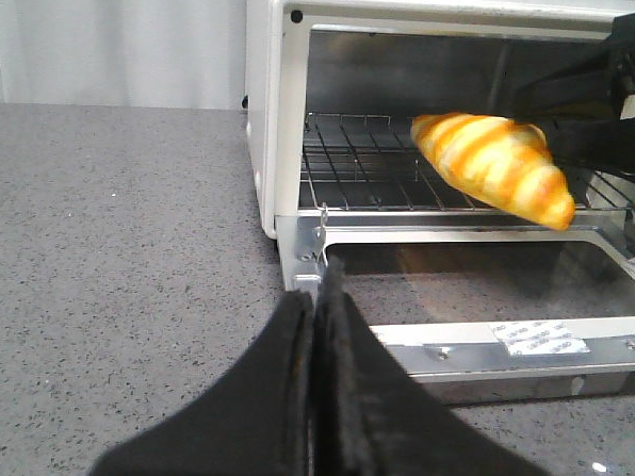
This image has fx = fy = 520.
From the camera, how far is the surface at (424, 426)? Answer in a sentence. That's 6.8 centimeters.
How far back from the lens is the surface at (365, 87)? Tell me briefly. Estimated at 58.5 centimeters.
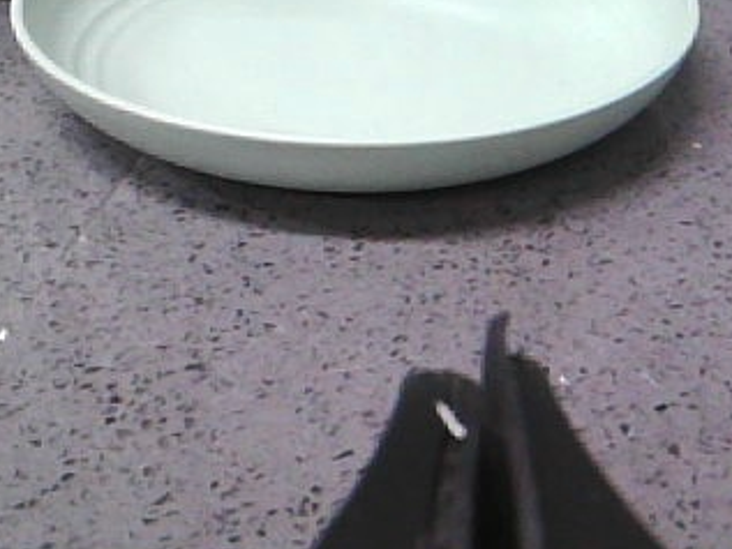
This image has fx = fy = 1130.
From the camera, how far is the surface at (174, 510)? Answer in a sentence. That's 20.6 centimeters.
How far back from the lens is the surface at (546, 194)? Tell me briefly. Estimated at 28.7 centimeters.
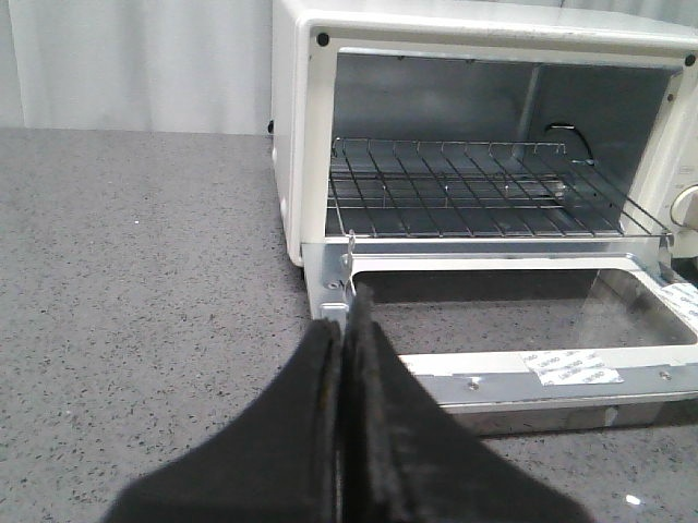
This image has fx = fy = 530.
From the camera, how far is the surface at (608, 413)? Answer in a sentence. That's 31.0 centimeters.
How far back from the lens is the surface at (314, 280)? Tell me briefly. Estimated at 36.4 centimeters.
